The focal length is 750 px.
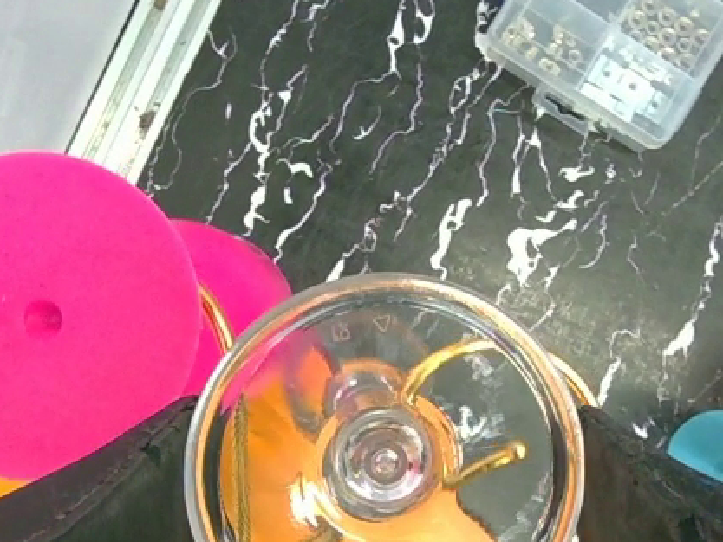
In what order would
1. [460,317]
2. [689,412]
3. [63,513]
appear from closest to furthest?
1. [63,513]
2. [460,317]
3. [689,412]

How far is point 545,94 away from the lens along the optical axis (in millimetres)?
496

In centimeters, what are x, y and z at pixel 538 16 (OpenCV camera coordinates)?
(11.1, -15.9, 47.6)

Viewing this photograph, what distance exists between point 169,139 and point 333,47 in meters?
0.13

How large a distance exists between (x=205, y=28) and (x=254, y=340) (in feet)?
1.43

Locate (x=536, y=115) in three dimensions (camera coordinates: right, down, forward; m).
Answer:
(0.120, -0.106, 0.514)

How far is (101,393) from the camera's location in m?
0.17

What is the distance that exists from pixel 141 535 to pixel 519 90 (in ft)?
1.51

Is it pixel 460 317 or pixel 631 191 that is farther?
pixel 631 191

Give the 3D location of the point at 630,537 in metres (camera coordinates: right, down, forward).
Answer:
(0.039, 0.039, 0.105)

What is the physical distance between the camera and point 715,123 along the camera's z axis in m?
0.51

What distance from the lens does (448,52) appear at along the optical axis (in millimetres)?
517

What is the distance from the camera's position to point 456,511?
0.424 feet

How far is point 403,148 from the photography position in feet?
1.69

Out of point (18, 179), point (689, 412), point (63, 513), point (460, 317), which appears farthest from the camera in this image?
point (689, 412)

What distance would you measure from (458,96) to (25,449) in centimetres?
40.6

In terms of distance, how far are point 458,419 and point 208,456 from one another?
0.04 meters

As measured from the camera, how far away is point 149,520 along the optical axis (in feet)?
0.36

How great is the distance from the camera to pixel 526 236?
50.9cm

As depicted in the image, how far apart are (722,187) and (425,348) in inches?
17.67

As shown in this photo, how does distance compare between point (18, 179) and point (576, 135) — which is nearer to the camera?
point (18, 179)

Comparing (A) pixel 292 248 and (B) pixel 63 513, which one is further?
(A) pixel 292 248

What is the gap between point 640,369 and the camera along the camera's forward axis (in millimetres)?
502
